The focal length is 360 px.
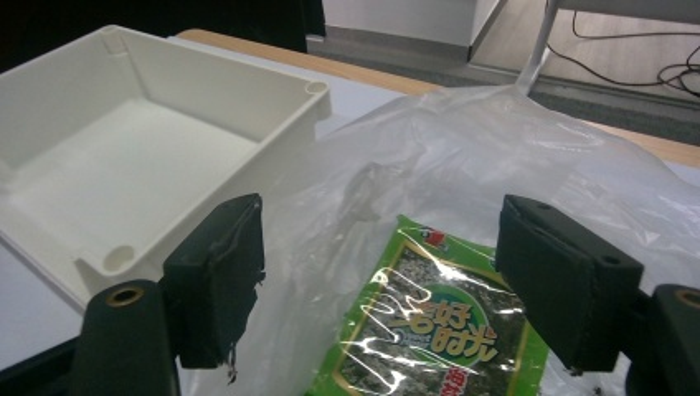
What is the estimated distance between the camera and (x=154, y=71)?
15.42 inches

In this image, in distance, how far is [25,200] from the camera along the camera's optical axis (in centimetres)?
32.8

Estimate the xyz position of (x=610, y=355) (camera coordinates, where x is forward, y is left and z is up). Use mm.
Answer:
(69, -51, -31)

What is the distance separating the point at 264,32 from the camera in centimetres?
142.7

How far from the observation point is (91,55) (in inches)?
14.91

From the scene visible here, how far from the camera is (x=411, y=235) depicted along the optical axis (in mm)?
233

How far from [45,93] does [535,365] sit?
0.47 metres

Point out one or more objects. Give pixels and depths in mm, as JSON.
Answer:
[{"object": "green packet", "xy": [438, 330], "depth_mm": 199}]

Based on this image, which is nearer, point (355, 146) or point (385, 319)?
point (385, 319)

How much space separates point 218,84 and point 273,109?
68mm

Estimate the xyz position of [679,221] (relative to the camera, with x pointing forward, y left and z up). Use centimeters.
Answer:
(19.7, -18.2, -1.4)

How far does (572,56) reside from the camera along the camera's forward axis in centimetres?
150.9

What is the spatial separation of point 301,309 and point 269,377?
0.04m

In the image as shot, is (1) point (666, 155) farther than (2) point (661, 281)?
Yes

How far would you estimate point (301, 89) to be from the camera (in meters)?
0.29

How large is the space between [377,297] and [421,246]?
4.4cm

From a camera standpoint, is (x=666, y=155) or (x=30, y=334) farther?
(x=666, y=155)

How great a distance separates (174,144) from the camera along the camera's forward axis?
367mm
